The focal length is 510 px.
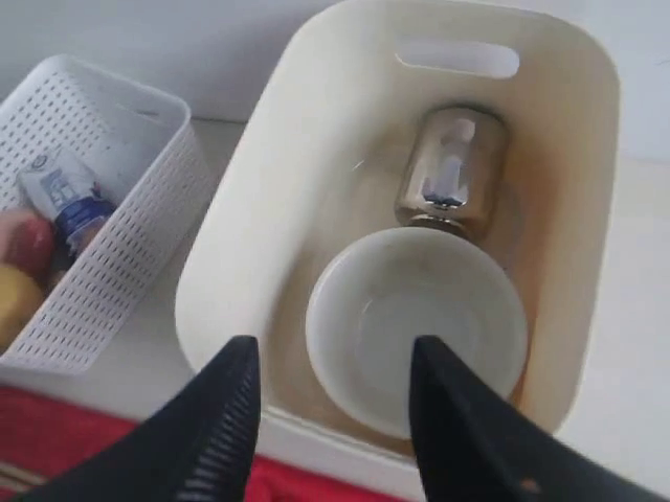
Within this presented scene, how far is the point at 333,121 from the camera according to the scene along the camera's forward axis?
362 mm

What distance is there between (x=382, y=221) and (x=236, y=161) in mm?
154

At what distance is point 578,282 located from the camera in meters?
0.241

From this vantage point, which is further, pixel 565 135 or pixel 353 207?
pixel 353 207

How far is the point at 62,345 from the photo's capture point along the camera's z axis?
1.122 ft

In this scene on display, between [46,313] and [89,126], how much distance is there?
202 millimetres

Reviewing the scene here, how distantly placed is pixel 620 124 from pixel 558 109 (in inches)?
2.49

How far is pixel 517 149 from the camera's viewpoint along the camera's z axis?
354 millimetres

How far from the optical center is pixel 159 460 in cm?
6.9

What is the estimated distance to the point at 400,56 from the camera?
33.6 cm

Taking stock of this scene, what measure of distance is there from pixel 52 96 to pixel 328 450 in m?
0.341

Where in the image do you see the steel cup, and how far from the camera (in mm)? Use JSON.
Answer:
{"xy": [452, 167], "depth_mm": 341}

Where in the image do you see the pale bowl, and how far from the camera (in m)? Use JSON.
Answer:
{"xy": [396, 304], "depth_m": 0.353}

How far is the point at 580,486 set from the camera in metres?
0.064

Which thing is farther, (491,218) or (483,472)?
(491,218)

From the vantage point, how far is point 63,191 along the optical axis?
39.1cm

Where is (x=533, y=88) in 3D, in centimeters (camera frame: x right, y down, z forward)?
(12.0, -8.6, 31.3)

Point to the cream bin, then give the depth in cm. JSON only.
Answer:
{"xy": [236, 220], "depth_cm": 27.2}

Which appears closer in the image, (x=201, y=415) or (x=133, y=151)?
(x=201, y=415)

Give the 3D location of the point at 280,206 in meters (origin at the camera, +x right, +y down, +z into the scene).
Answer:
(-0.033, -0.015, 0.320)
